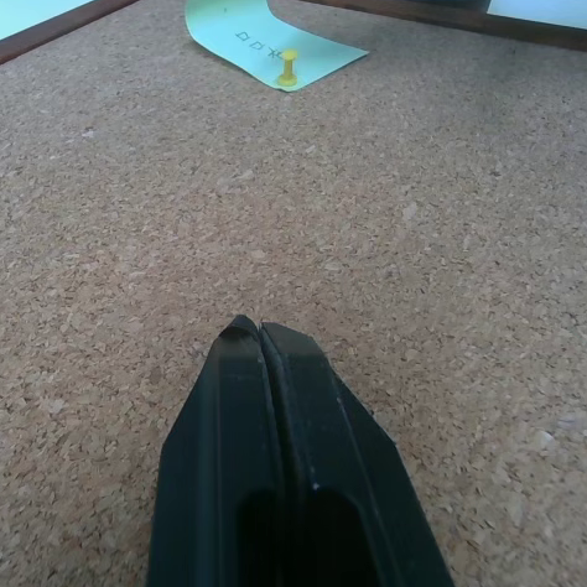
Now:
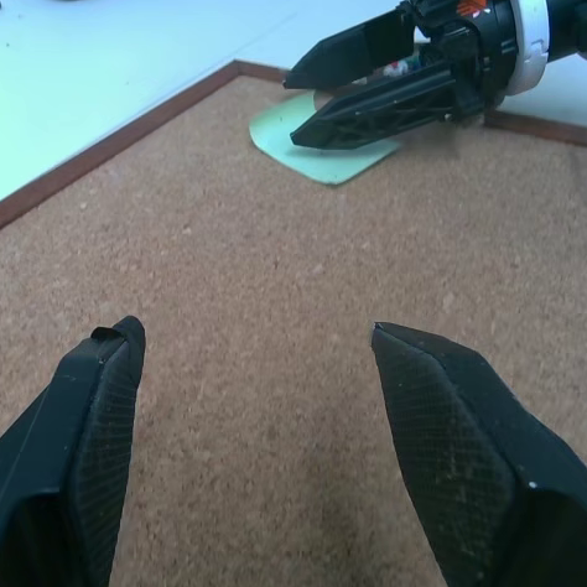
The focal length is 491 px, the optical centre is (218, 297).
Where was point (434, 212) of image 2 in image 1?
[398, 115]
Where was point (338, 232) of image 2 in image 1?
[277, 135]
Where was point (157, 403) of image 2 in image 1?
[4, 336]
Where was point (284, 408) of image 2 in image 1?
[177, 342]
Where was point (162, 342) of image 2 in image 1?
[29, 260]
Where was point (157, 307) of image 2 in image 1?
[31, 219]
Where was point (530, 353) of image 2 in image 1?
[514, 274]
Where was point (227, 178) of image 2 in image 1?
[148, 79]
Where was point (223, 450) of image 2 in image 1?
[83, 397]
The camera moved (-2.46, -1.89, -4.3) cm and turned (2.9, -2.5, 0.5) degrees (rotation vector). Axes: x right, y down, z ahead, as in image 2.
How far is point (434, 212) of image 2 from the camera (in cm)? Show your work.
Same point in image 1: (398, 115)
Lens distortion: small
With the camera's turn undone = (398, 115) rotated by (-2.9, 2.5, -0.5) degrees = (418, 138)
Disparity in y = 138 - 212 = -74 px
Pixels from centre = 138 - 297 = -159 px
Depth = (focal length * move down - pixels from centre * move ahead) / disparity = (491 * (-1.89) - (-159) * (-4.3)) / (-74) = (-927.99 - 683.7) / (-74) = -1611.69 / (-74) = 21.8 cm
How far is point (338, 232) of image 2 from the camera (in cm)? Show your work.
Same point in image 1: (277, 135)
Lens distortion: small
With the camera's turn undone = (277, 135) rotated by (-2.9, 2.5, -0.5) degrees = (296, 161)
Disparity in y = 161 - 232 = -71 px
Pixels from centre = 161 - 297 = -136 px
Depth = (focal length * move down - pixels from centre * move ahead) / disparity = (491 * (-1.89) - (-136) * (-4.3)) / (-71) = (-927.99 - 584.8) / (-71) = -1512.79 / (-71) = 21.3 cm
